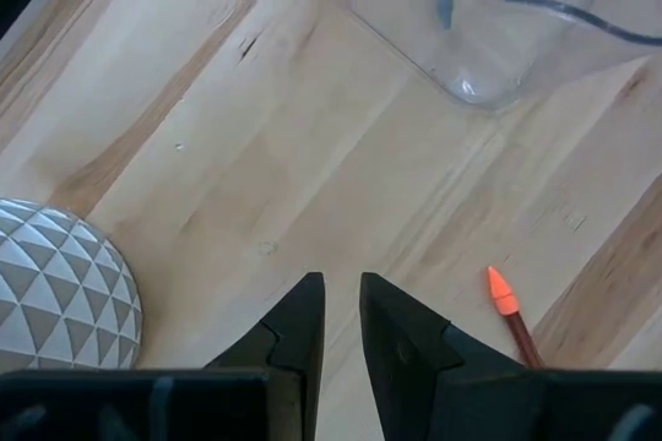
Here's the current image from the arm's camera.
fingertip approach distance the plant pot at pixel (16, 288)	1.4 centimeters
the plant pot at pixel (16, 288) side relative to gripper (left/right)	left
